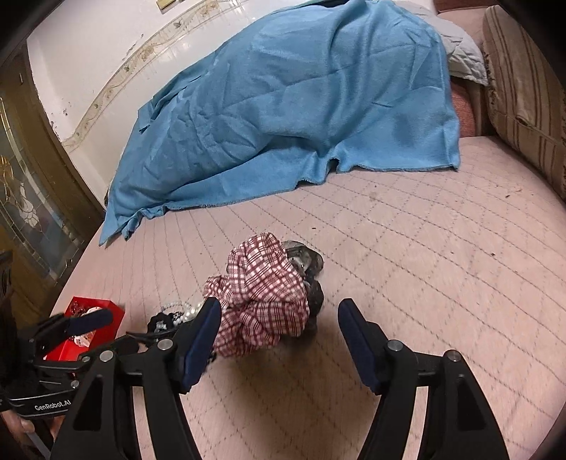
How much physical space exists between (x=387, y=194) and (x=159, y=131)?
1.850 ft

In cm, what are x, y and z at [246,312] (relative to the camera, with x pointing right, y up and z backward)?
(-2.2, -4.6, -13.9)

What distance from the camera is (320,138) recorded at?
0.34 m

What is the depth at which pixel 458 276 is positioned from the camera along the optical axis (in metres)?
0.14

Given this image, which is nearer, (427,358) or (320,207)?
(427,358)

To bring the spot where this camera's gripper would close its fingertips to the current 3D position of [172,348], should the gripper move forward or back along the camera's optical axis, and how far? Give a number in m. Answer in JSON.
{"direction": "back", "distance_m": 0.060}

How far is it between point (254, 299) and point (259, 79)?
1.153 feet

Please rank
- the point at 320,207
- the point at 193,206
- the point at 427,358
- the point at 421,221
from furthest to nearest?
the point at 193,206, the point at 320,207, the point at 421,221, the point at 427,358

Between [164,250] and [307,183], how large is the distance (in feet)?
0.92

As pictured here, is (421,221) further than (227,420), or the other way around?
(421,221)

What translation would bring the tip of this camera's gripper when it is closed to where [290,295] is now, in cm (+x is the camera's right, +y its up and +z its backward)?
(0.6, 0.5, -0.2)

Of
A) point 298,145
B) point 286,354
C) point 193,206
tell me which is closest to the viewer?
point 286,354

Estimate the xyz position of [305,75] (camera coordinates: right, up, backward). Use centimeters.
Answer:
(4.2, 27.1, -26.9)

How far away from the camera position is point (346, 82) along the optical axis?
0.27 metres

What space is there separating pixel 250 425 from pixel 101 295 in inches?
16.74

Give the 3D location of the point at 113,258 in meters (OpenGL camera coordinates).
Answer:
(-0.435, -0.037, -0.445)

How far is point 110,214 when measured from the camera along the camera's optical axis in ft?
1.85

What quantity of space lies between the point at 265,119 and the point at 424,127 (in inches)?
10.62

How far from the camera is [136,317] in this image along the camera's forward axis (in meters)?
0.26

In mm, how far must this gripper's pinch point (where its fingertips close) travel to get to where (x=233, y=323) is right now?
40

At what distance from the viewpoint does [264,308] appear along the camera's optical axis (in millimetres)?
134

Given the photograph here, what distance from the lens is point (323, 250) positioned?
0.759 feet

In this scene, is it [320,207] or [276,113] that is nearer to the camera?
[320,207]

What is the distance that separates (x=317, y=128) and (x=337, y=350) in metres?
0.33

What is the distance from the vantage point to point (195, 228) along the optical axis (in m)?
0.37

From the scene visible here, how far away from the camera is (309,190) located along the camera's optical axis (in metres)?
0.32

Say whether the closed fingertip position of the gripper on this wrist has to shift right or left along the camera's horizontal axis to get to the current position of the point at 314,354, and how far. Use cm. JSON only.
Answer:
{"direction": "right", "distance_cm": 2.7}
